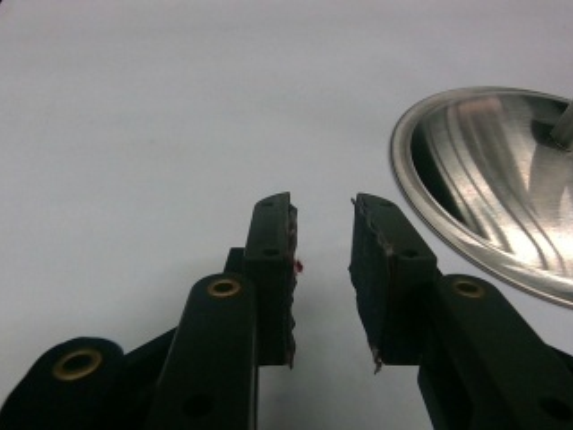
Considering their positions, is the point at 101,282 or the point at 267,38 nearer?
the point at 101,282

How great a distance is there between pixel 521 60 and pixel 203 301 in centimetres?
28.4

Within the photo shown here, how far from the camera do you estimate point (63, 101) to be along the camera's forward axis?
0.210m

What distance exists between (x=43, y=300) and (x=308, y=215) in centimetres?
10.0

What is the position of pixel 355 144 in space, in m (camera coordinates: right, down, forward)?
(0.034, -0.035, 0.192)

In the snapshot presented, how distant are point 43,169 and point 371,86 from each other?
0.582 feet

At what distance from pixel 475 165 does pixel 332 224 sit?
0.075 m

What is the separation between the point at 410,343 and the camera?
0.078 meters

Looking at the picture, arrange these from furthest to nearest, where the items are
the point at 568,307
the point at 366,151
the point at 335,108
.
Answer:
the point at 335,108, the point at 366,151, the point at 568,307

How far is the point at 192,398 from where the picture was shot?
0.159 ft

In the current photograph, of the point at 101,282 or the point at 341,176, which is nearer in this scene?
the point at 101,282

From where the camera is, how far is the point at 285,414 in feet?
0.357

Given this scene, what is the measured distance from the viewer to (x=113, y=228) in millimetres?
152

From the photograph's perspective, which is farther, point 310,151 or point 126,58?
point 126,58

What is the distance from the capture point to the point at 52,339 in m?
0.122

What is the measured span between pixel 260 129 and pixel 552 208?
134mm

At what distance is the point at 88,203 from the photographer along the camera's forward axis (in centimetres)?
16.0

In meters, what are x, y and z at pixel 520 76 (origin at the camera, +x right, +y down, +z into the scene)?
(0.148, -0.088, 0.244)

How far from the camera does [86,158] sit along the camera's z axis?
0.179 m

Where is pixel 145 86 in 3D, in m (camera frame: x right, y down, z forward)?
(-0.080, -0.073, 0.222)

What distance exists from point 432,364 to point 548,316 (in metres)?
0.090

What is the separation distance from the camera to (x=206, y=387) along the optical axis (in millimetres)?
50

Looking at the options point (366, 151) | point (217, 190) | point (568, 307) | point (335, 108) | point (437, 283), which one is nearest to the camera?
point (437, 283)
